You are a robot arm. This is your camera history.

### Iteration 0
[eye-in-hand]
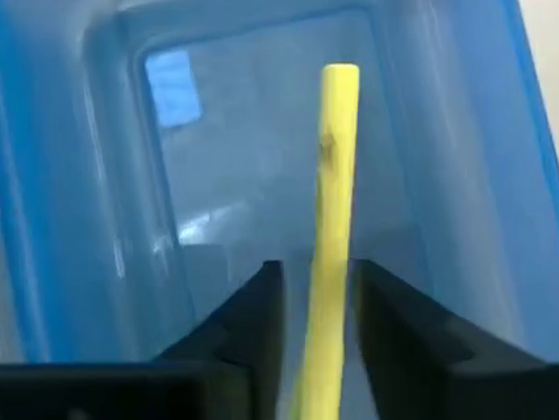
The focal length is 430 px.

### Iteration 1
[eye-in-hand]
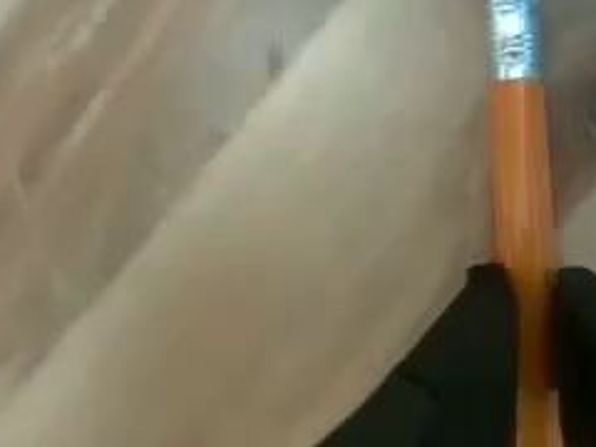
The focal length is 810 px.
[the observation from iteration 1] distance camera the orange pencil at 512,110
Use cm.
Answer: 10.3 cm
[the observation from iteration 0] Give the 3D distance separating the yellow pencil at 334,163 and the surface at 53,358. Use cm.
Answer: 11.8 cm
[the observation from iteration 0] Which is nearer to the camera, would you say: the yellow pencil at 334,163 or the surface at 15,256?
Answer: The yellow pencil at 334,163
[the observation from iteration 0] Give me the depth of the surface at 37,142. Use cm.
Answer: 14.8 cm
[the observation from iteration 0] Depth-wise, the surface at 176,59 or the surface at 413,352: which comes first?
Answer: The surface at 413,352
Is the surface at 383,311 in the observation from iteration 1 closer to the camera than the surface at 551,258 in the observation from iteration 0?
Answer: Yes
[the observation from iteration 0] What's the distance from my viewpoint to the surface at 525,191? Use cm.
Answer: 13.9 cm
